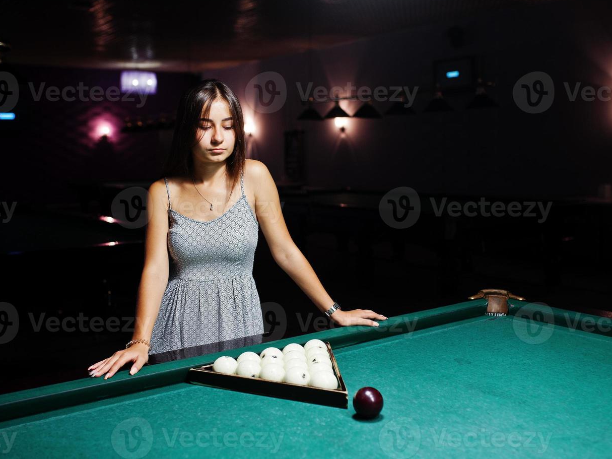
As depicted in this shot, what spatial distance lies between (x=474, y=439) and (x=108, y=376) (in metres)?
0.80

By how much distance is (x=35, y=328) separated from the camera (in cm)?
484

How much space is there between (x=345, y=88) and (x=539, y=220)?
17.3ft

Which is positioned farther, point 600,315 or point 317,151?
point 317,151

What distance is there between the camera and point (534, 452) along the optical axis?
111 cm

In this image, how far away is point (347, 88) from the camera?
10.2 meters

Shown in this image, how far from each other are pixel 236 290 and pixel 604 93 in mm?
6446

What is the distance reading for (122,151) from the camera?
44.0ft

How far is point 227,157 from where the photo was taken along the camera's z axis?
2.09m

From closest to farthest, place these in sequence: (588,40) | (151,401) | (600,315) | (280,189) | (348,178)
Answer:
1. (151,401)
2. (600,315)
3. (588,40)
4. (280,189)
5. (348,178)

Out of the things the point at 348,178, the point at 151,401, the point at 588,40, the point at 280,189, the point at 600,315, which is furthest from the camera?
the point at 348,178

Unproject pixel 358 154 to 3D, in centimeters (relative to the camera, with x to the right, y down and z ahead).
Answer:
(90, -128, 1020)

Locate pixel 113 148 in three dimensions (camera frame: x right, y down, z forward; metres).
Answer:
(-4.26, -1.80, 13.25)

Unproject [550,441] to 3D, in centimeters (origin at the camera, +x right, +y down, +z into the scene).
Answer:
(46, 40, 115)

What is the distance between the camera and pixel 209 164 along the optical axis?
6.91 ft

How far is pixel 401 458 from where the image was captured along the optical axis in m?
1.07

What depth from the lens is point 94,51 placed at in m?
10.2

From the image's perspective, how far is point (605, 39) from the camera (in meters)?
7.01

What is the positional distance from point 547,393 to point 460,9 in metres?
7.10

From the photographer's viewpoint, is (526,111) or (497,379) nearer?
(497,379)

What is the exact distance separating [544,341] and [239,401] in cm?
96

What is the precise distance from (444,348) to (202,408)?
74cm

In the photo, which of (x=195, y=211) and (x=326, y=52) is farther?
(x=326, y=52)
